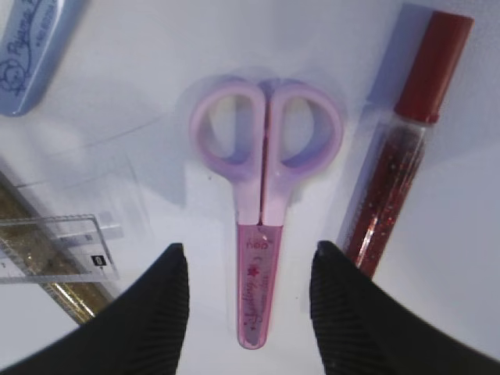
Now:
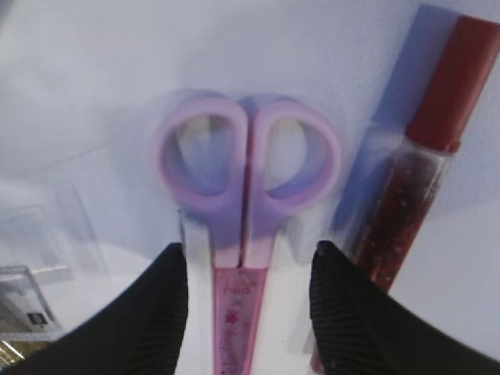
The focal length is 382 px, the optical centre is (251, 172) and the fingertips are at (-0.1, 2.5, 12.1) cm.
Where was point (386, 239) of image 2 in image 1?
[381, 199]
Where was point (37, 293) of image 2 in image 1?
[100, 238]
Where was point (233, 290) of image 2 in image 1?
[254, 245]
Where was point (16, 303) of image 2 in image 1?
[83, 246]
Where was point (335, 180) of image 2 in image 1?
[337, 151]
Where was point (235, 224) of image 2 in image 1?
[255, 188]
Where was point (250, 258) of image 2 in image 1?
[268, 217]
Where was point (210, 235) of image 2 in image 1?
[234, 197]
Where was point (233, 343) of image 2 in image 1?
[253, 295]
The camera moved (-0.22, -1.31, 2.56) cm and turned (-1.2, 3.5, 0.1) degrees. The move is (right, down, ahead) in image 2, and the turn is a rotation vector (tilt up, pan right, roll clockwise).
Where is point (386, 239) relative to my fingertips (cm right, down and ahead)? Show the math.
In image 1: (381, 199)
Lens distortion: small
Without the rotation = (381, 199) rotated by (1.2, -3.5, -0.1) degrees = (355, 190)
Shift in y = 190 - 239 = -49 px
Pixels from centre = 190 - 172 = 18 px
Depth = (focal length × move down - pixels from centre × move ahead) / shift = (382 × (-1.31) - 18 × 2.56) / (-49) = (-500.42 - 46.08) / (-49) = -546.5 / (-49) = 11.2 cm
Right of the camera = (x - centre x) × depth / focal length = (386 - 251) × 11.2 / 382 = 4.0 cm
Down from the camera = (y - centre y) × depth / focal length = (239 - 172) × 11.2 / 382 = 2.0 cm
Offset = (right, down, depth) - fingertips = (4.0, 2.0, 11.2) - (-0.1, 2.5, 12.1) = (4.1, -0.5, -0.9) cm
Would closing now pinch that exact spot? maybe
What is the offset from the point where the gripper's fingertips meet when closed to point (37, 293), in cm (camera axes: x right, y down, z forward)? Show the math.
In image 1: (100, 238)
Lens distortion: small
Without the rotation = (100, 238) rotated by (1.2, -3.5, -0.1) degrees = (73, 232)
Shift in y = 232 - 293 = -61 px
Pixels from centre = 232 - 172 = 60 px
Depth = (focal length × move down - pixels from centre × move ahead) / shift = (382 × (-1.31) - 60 × 2.56) / (-61) = (-500.42 - 153.6) / (-61) = -654.02 / (-61) = 10.7 cm
Right of the camera = (x - centre x) × depth / focal length = (37 - 251) × 10.7 / 382 = -6.0 cm
Down from the camera = (y - centre y) × depth / focal length = (293 - 172) × 10.7 / 382 = 3.4 cm
Offset = (right, down, depth) - fingertips = (-6.0, 3.4, 10.7) - (-0.1, 2.5, 12.1) = (-5.9, 0.9, -1.4) cm
Would closing now pinch that exact spot? no
